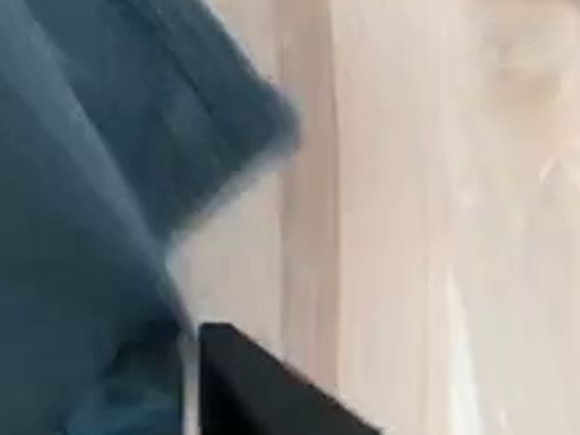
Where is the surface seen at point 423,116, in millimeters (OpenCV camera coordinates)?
(31, -25, 221)

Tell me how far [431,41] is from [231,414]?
0.155m

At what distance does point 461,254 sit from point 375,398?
1.62 inches

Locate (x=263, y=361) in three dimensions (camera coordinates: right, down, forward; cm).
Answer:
(-0.3, 1.5, 9.3)

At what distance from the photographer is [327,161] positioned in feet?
0.690

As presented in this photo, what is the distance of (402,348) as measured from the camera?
213mm

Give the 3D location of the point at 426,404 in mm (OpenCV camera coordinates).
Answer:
(31, 44, 215)

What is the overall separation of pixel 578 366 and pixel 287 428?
0.169 meters

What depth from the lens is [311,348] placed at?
205 millimetres

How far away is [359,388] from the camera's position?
0.209 meters

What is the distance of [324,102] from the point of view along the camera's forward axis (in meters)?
0.211

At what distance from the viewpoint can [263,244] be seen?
203mm

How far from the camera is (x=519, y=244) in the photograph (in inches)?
8.96

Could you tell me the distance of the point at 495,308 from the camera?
8.80 inches

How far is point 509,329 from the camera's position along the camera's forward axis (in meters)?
0.224
